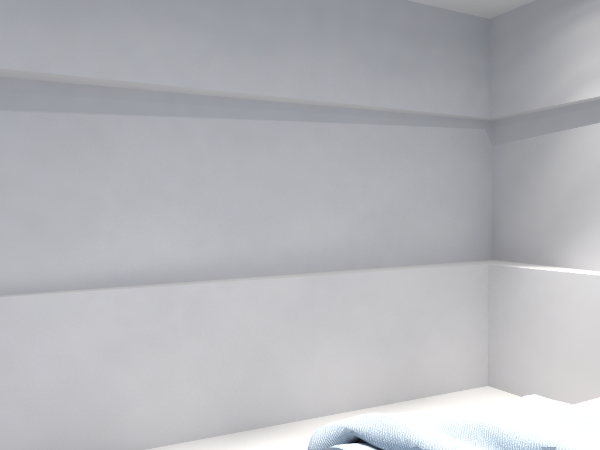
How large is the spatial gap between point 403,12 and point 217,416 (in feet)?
9.49

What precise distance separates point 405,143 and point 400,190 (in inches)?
13.2

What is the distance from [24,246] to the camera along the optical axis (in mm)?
2672

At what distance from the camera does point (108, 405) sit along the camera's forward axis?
2.79 m

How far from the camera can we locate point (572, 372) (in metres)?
3.30

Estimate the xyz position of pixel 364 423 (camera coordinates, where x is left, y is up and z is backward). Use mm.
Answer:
(-228, -705, -1843)

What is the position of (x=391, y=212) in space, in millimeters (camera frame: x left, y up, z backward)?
(-652, 90, -3692)

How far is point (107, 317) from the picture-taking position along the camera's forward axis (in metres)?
2.78

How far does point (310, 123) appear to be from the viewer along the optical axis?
3.39 metres

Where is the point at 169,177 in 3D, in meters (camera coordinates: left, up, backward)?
(0.75, 0.27, -2.99)

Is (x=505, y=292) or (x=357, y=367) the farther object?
(x=505, y=292)

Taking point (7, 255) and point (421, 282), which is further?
point (421, 282)

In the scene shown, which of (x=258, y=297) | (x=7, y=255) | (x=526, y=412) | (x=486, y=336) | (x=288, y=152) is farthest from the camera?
(x=486, y=336)

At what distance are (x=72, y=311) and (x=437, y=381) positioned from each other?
2.44 m

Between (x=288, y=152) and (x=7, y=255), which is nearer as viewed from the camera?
(x=7, y=255)

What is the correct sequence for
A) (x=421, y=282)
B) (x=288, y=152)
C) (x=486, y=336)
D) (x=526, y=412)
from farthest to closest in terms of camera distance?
(x=486, y=336), (x=421, y=282), (x=288, y=152), (x=526, y=412)

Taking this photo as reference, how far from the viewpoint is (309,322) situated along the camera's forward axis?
128 inches

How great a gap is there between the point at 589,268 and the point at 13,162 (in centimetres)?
349

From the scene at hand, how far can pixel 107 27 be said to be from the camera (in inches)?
105

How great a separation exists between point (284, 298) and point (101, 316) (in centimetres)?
105

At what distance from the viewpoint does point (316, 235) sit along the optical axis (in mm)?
3426

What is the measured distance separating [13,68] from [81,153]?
509mm

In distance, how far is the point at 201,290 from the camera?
2977 mm
